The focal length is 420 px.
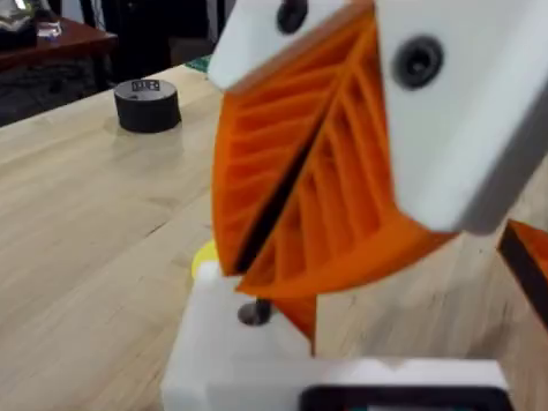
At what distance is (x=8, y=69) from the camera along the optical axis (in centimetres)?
113.0

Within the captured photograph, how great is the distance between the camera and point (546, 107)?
8.4cm

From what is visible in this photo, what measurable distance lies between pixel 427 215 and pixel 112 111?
25.18 inches

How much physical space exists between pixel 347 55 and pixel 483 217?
0.061m

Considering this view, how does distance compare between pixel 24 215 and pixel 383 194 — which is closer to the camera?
pixel 383 194

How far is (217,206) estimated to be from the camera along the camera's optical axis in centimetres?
14.8

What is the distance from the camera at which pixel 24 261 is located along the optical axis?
39.0 cm

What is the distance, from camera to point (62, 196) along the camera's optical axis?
47.1 cm

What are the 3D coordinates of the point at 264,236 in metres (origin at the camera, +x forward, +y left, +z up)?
(0.145, 0.003, -0.011)

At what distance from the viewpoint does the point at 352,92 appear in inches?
4.62

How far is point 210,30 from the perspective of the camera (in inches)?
101.33

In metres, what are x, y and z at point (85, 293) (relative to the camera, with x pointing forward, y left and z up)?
(0.362, 0.155, -0.073)

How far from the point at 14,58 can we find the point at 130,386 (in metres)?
1.110

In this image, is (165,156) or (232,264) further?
(165,156)

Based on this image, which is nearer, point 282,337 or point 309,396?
point 309,396

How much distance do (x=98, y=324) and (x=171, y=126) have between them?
1.150 ft

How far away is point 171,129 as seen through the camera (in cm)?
61.8
